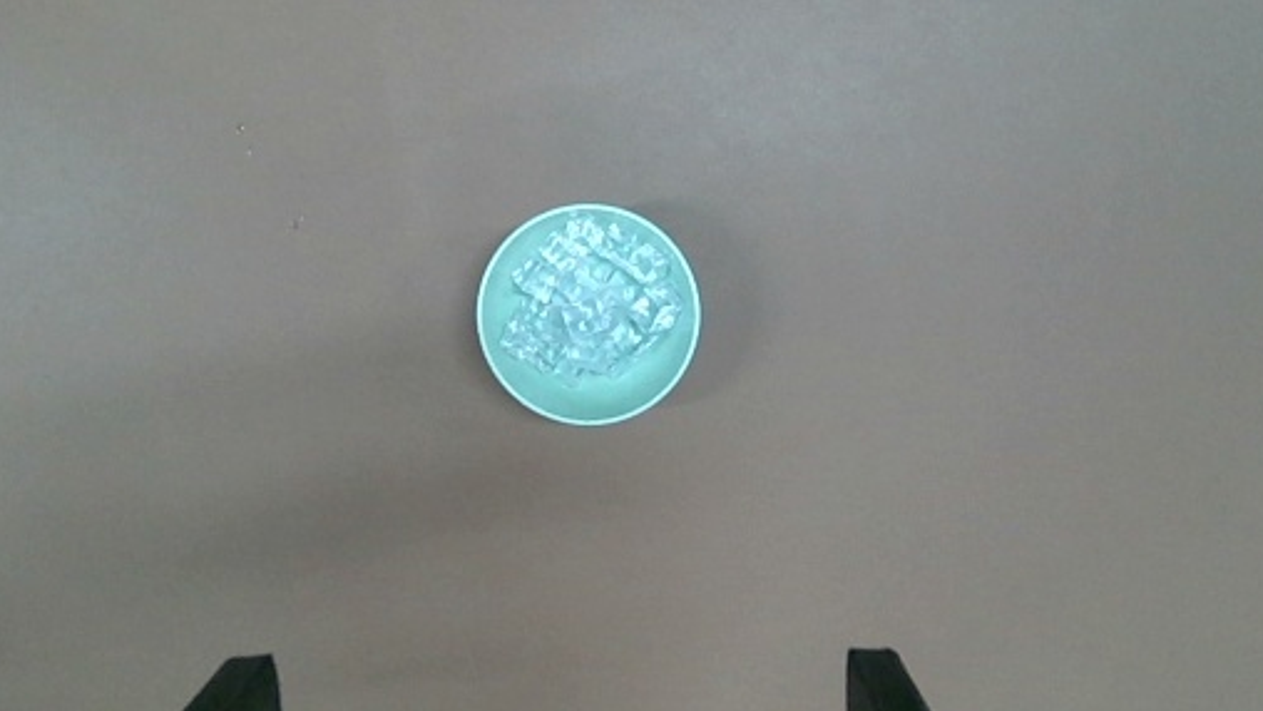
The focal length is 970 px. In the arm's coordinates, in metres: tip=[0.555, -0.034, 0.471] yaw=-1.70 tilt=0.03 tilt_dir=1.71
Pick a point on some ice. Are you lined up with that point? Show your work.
Ice: at (587, 309)
Spot straight below the gripper: (620, 328)
Gap right in the image ≈ -0.020 m
Gap up in the image ≈ 0.013 m
Image right, in the arm's axes = (cos(yaw), sin(yaw)) = (cos(-1.70), sin(-1.70)) = (-0.129, -0.992)
Image up, in the arm's axes = (-sin(yaw), cos(yaw)) = (0.992, -0.129)
Move = gap right × image right + gap up × image up = -0.020 × (-0.129, -0.992) + 0.013 × (0.992, -0.129) = (0.015, 0.018) m
Goal = tip + move = (0.555, -0.034) + (0.015, 0.018) = (0.570, -0.016) m
Distance to move = √(0.015² + 0.018²) = 0.023 m
Lined up (within 0.02 m)? 0.023 ≥ 0.02, so no
